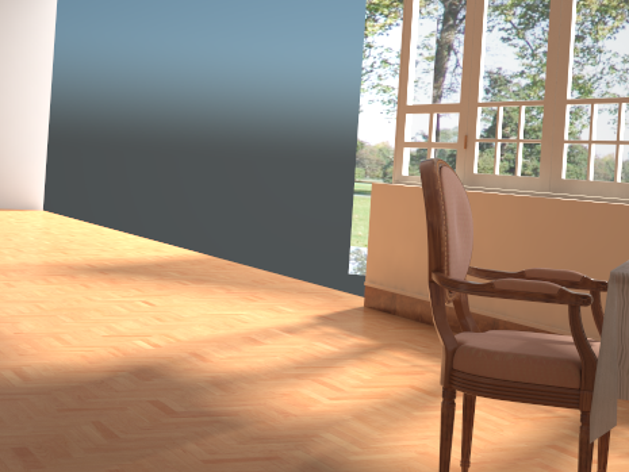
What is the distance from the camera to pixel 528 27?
6.50 m

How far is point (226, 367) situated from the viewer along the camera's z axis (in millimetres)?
5191

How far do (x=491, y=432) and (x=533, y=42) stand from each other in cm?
289

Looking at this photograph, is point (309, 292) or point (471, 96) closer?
point (471, 96)

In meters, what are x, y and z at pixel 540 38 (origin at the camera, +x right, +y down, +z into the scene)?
(1.22, -1.07, 6.40)

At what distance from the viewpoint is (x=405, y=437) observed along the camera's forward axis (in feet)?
13.3

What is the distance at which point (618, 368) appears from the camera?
2.89m

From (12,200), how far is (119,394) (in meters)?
13.0

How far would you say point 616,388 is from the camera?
9.44 feet

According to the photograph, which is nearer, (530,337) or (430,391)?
(530,337)

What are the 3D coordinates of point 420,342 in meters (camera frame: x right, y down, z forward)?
(0.55, 0.55, 6.29)

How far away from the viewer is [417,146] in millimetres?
7525

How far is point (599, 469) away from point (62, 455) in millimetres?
1562

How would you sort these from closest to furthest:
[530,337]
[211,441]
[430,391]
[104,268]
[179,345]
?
[530,337]
[211,441]
[430,391]
[179,345]
[104,268]

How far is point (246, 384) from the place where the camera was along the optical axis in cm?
482

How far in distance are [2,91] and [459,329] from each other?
1151cm

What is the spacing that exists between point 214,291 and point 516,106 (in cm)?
259

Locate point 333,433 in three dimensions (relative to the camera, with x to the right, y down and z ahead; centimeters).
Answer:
(6, 65, 404)

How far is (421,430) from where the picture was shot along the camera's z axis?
4.17 metres

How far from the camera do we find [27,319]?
6.22 meters

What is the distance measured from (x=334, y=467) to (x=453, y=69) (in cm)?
404

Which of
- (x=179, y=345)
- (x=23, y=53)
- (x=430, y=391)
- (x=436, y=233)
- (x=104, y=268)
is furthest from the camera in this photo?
(x=23, y=53)
